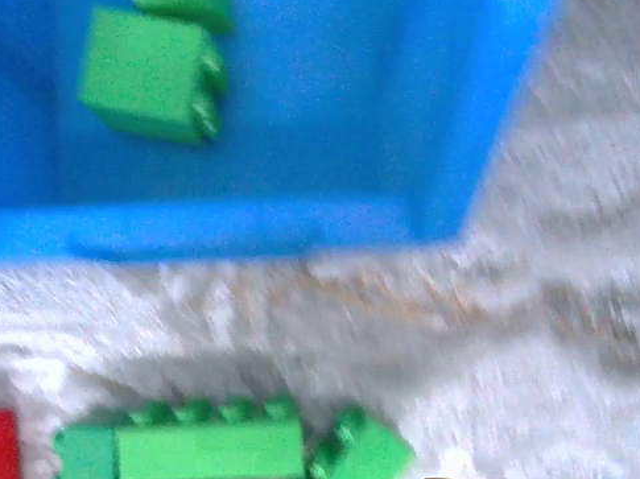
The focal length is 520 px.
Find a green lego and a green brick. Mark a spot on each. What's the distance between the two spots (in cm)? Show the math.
Green lego: pixel (153, 79), depth ~ 17.1 cm
Green brick: pixel (235, 442), depth ~ 17.4 cm
Offset in the image plane ~ 12.5 cm
Depth offset = 17.4 - 17.1 = 0.3 cm
Total distance = sqrt(offset in the image plane**2 + depth offset**2) = sqrt(12.5**2 + 0.3**2) = 12.5 cm
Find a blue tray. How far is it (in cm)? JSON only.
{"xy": [364, 107], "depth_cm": 19.7}
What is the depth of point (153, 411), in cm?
18.8
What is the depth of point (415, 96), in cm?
14.3
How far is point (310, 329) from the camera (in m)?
0.203
